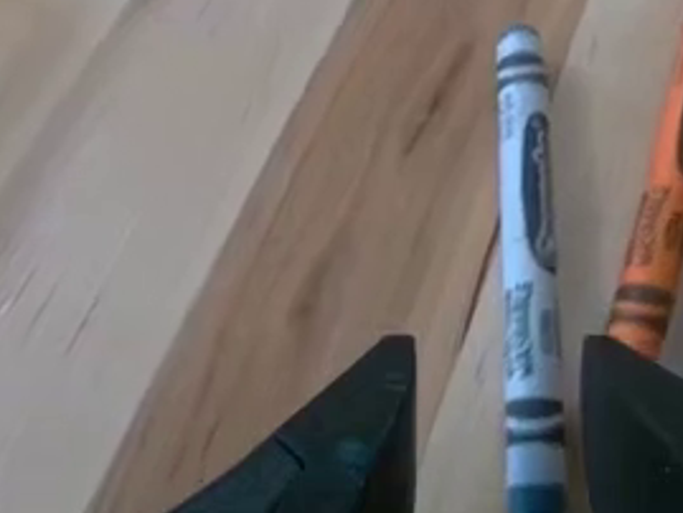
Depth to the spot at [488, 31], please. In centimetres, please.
15.2 centimetres
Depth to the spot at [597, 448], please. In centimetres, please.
9.1 centimetres
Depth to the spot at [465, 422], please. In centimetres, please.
12.2 centimetres
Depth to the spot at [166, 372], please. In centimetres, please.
13.3 centimetres
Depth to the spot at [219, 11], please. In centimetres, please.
16.4 centimetres
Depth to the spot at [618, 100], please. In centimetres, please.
14.1 centimetres
